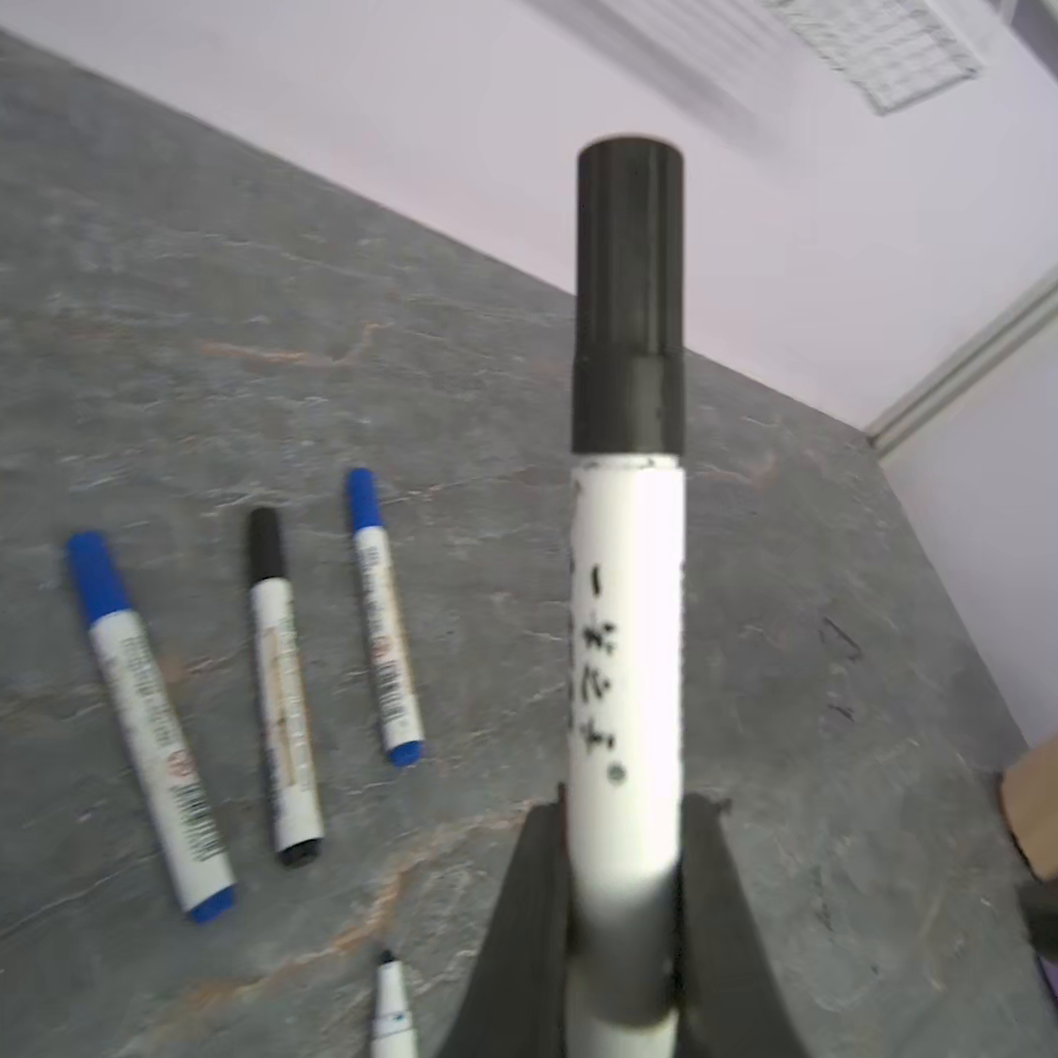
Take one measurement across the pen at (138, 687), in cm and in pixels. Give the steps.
Real size ~ 13.7 cm
Opposite edges: (85, 531), (216, 916)
Apparent size = sqrt((216 - 85)**2 + (916 - 531)**2) = 407 px
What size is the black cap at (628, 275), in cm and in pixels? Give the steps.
Real size ~ 3.2 cm
Opposite edges: (628, 137), (628, 452)
Apparent size = 452 - 137 = 315 px
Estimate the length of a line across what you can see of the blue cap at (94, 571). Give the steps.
Real size ~ 3.3 cm
Opposite edges: (81, 532), (109, 613)
Apparent size = sqrt((109 - 81)**2 + (613 - 532)**2) = 86 px
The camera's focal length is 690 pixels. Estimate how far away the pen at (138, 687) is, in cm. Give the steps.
Depth = focal length * real size / apparent size = 690 * 13.7 / 407 = 23.2 cm
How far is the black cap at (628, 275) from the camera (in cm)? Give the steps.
Depth = focal length * real size / apparent size = 690 * 3.2 / 315 = 7.0 cm
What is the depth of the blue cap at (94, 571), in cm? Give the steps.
Depth = focal length * real size / apparent size = 690 * 3.3 / 86 = 26.5 cm
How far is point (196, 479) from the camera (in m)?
0.308
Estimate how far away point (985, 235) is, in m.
0.702
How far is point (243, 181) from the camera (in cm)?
44.5
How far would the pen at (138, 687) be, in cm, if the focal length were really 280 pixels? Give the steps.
Depth = focal length * real size / apparent size = 280 * 13.7 / 407 = 9.4 cm
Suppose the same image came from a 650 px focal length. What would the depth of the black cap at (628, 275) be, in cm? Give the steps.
Depth = focal length * real size / apparent size = 650 * 3.2 / 315 = 6.6 cm
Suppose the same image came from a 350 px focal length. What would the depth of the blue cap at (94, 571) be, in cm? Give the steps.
Depth = focal length * real size / apparent size = 350 * 3.3 / 86 = 13.4 cm
